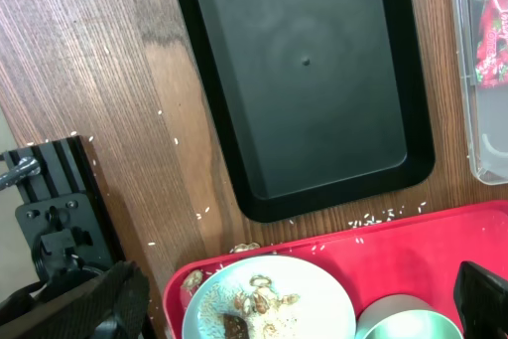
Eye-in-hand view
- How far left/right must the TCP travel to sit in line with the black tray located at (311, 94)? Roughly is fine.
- Right by 1 centimeter
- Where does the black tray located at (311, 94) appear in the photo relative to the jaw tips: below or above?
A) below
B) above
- B)
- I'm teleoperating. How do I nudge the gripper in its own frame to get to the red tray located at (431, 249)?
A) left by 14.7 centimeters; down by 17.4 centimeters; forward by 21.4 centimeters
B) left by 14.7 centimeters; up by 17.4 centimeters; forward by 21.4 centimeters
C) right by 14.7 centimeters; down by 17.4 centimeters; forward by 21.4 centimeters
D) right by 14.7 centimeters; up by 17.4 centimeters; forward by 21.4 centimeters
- C)
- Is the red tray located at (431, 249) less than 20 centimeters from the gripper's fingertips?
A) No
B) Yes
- A)
